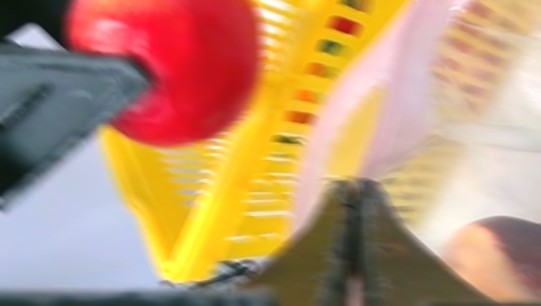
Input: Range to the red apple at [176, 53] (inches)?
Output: approx. 8.1 inches
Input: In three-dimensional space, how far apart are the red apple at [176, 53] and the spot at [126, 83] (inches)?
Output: approx. 0.8 inches
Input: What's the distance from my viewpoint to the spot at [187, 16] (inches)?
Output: approx. 8.1 inches
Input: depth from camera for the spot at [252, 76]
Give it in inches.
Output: approx. 9.2 inches
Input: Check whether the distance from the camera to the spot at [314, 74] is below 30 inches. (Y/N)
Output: Y
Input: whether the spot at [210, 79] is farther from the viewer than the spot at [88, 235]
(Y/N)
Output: N
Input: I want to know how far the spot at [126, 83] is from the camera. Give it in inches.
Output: approx. 8.1 inches
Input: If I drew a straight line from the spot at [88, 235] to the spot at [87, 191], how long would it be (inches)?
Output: approx. 3.0 inches
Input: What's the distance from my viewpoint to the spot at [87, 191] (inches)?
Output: approx. 35.4 inches
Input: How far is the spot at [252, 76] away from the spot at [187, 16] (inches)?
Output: approx. 1.6 inches
